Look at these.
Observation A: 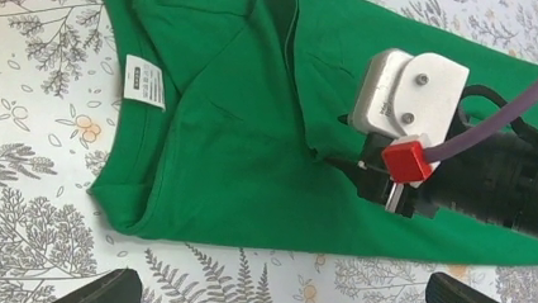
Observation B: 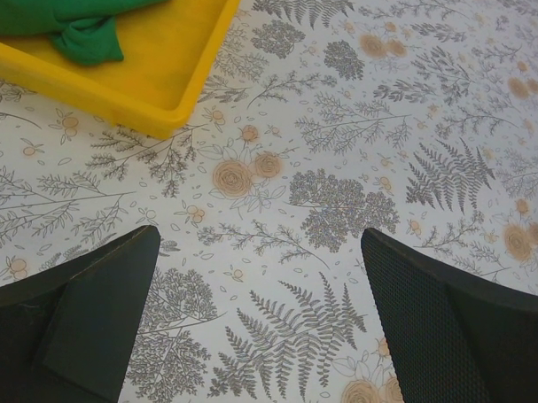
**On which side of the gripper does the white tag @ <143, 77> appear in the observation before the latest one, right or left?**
Left

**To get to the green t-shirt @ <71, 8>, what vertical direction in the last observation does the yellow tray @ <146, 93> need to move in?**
Up

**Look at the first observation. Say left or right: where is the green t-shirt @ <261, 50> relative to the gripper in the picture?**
Left

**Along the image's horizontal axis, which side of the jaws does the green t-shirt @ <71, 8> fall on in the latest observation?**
Left

